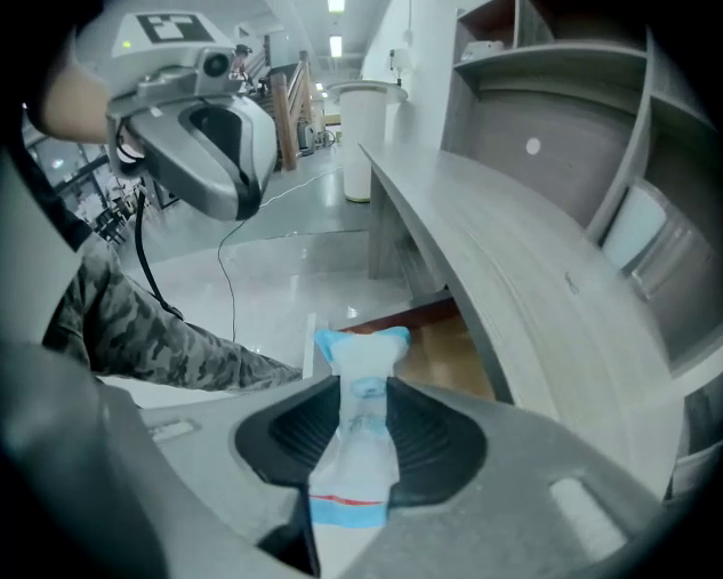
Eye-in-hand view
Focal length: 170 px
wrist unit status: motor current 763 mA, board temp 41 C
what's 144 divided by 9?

144 divided by 9 is 16.

Is the camera closer to the spot seen at (438,340) than to point (258,219)? Yes or no?

Yes.

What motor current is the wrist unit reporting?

The motor current is 763 mA.

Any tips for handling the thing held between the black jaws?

Grip gently, don't crush it

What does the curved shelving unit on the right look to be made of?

Wood or wood-effect board

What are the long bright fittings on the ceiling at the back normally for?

Lighting the room

Straight-line distance, the spot seen at (366,135) to the spot seen at (438,340)? Give it in mm.

1225

